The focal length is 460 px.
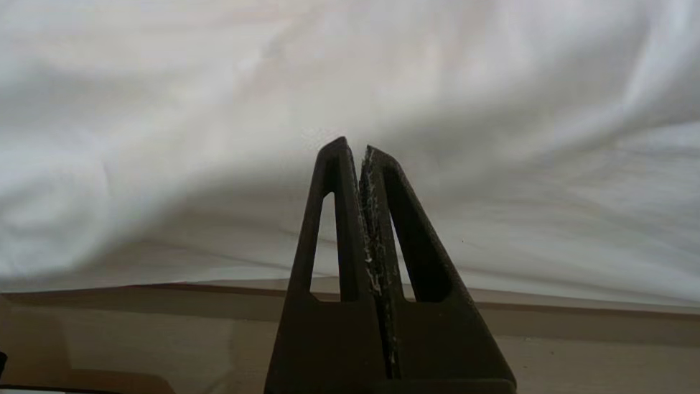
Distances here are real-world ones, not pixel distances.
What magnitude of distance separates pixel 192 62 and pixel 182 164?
79 millimetres

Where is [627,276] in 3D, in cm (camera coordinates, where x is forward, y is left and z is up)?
(44.5, -25.9, -7.4)

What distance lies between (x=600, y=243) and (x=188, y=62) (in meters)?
0.38

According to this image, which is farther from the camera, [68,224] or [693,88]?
[693,88]

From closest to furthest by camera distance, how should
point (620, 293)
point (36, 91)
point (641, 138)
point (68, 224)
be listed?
point (68, 224) < point (36, 91) < point (641, 138) < point (620, 293)

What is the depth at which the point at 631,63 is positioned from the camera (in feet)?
1.10

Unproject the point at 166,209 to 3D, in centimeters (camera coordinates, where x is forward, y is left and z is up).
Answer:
(28.0, 11.4, -0.8)

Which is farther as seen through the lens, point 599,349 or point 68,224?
point 599,349

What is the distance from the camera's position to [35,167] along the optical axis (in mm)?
296

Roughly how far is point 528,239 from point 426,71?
0.663 feet

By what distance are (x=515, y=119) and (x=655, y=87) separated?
10.1cm

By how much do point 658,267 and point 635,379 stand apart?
1.565 feet

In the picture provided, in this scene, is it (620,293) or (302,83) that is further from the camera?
(620,293)

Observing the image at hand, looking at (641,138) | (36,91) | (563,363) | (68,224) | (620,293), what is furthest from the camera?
(563,363)

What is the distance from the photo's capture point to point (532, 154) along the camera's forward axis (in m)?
0.36

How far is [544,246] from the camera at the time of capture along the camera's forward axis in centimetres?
42.3

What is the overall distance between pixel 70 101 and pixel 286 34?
0.15m

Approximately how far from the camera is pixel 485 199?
39.0cm

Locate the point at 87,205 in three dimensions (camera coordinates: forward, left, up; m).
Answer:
(0.266, 0.156, -0.005)

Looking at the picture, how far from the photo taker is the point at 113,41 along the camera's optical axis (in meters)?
0.31

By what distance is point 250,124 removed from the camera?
0.28 metres

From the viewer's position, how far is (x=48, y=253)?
0.836 feet

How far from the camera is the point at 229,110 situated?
28.2 cm
